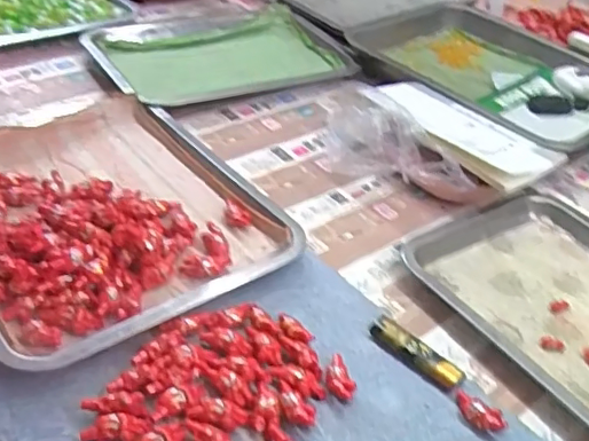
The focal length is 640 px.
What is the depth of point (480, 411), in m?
0.453
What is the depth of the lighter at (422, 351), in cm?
49.7
